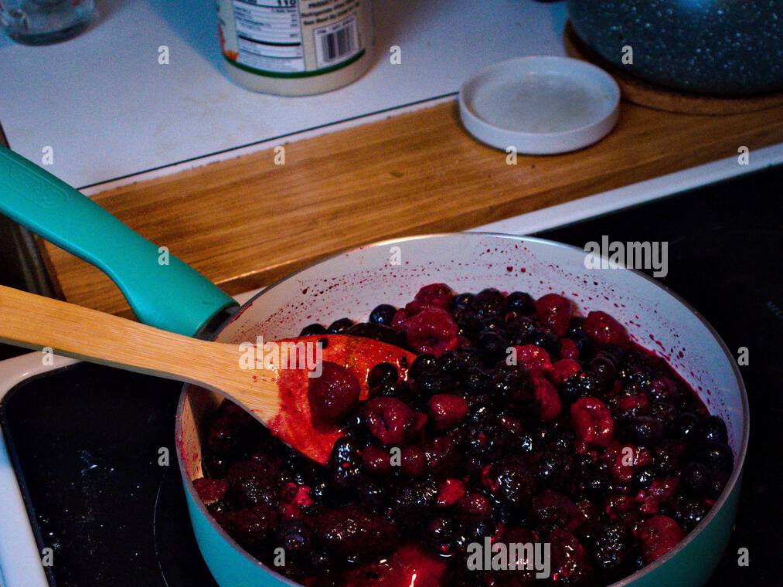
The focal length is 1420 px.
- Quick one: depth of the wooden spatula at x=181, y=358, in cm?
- Roughly 60.4 centimeters from the viewpoint.
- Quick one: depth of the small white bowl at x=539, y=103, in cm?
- Roughly 80.6 centimeters from the viewpoint.
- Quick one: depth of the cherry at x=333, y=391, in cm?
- Roughly 61.2 centimeters from the viewpoint.
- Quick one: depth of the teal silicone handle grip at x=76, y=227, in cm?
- Roughly 64.6 centimeters from the viewpoint.
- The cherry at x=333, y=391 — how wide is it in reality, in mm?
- 22 millimeters
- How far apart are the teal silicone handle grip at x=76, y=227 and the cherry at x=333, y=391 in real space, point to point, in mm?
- It's about 142 millimeters.
